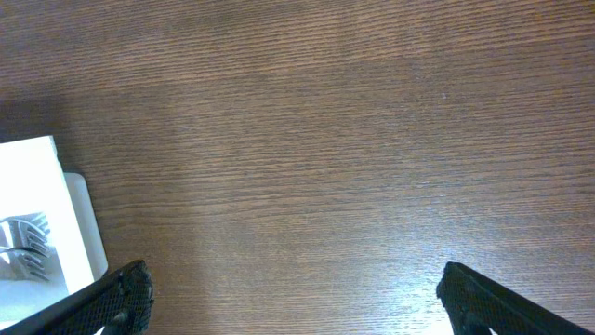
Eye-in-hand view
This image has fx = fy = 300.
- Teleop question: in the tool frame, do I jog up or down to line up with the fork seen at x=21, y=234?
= down
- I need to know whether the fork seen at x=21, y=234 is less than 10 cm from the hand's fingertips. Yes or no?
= no
